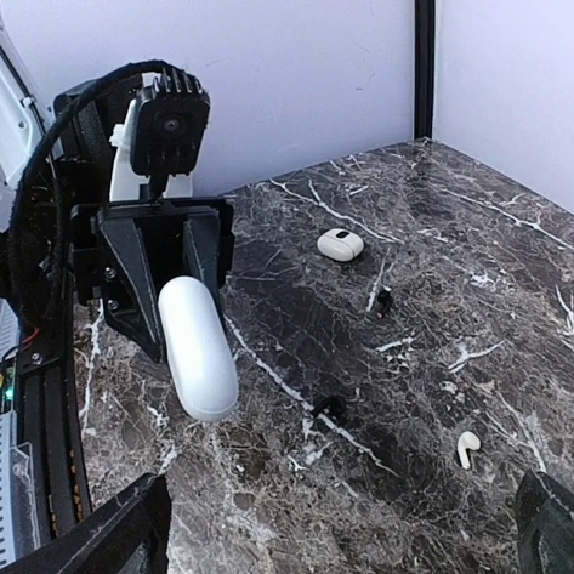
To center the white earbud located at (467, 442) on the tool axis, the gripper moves 3.9 inches right and 6.0 inches down.
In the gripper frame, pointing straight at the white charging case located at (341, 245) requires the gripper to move down.
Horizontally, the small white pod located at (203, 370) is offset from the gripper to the left.
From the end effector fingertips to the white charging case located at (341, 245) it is 16.2 inches.
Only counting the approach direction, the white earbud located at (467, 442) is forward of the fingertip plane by 6.4 inches.
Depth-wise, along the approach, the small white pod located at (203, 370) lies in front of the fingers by 2.5 inches.
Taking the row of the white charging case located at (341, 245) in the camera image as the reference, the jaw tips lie below it.
